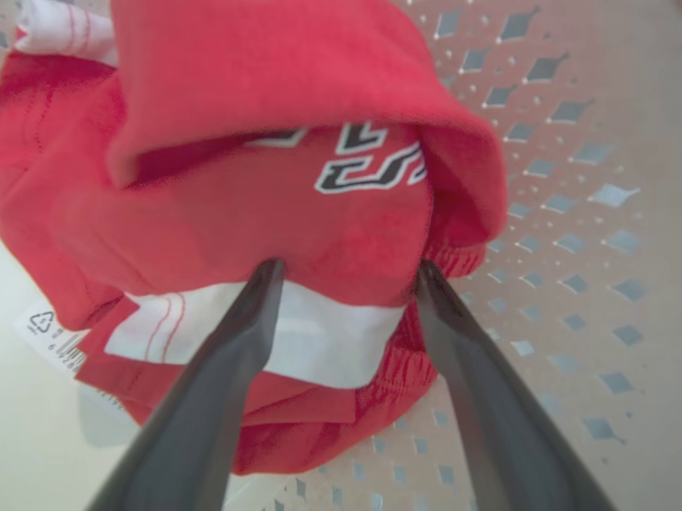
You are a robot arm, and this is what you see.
The printed sticker at <48, 334> and the spot at pixel <72, 289> are three centimetres apart.
The z-distance from the camera to the printed sticker at <48, 334> is fifteen centimetres.
Measured from the camera, the spot at pixel <16, 354> is fifteen centimetres away.
The actual distance between the spot at pixel <73, 412> and the spot at pixel <46, 148> is close to eleven centimetres.
The actual distance between the spot at pixel <79, 156> and the spot at pixel <27, 33> is close to four centimetres.
Relative to the camera, the spot at pixel <72, 289> sits at a depth of fourteen centimetres.
